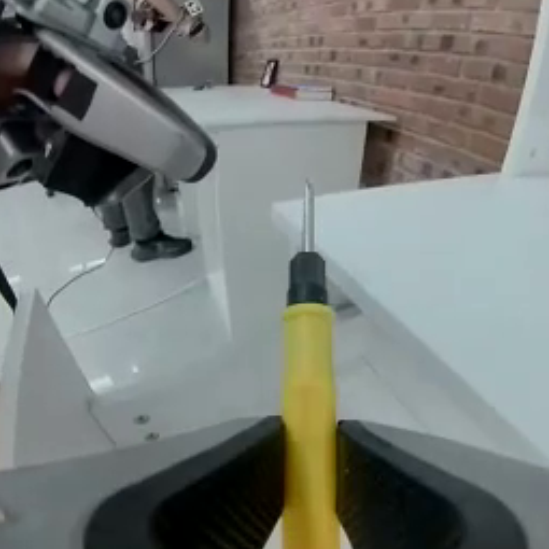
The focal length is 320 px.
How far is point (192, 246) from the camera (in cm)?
163.2
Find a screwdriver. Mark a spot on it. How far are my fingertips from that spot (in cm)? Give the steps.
Where the fingertips would meet: at (297, 419), depth ≈ 10.7 cm
Screwdriver: at (306, 390), depth ≈ 11.0 cm
Ahead = object depth - fingertip depth = 11.0 - 10.7 = 0.3 cm
Right of the fingertips ≈ 0.3 cm
Down from the fingertips ≈ -0.9 cm
Distance = sqrt(ahead^2 + right^2 + down^2) = sqrt(0.3^2 + 0.3^2 + (-0.9)^2) = 1.0 cm
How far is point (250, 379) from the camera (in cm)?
29.7
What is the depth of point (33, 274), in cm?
135.1
